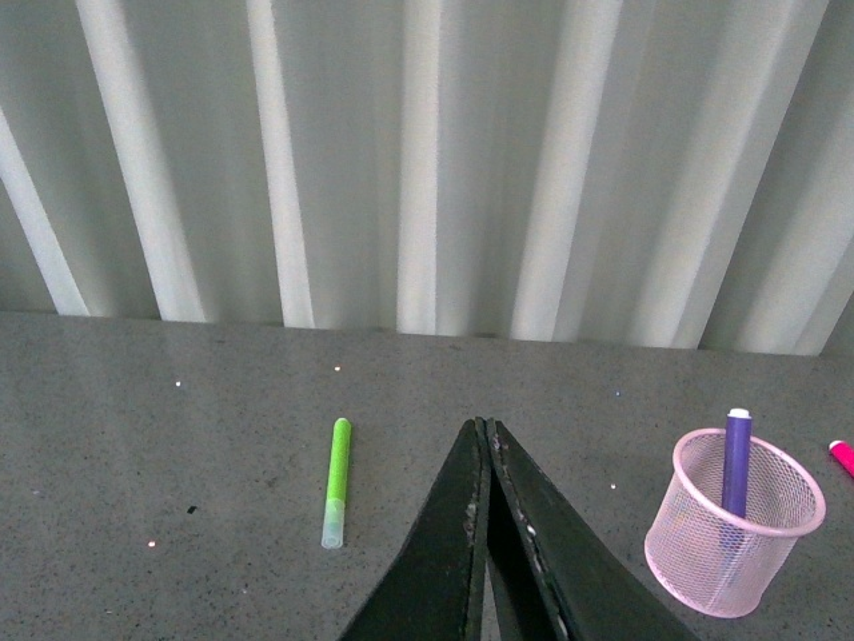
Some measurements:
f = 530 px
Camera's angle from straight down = 61°
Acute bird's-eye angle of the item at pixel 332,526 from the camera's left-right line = 86°
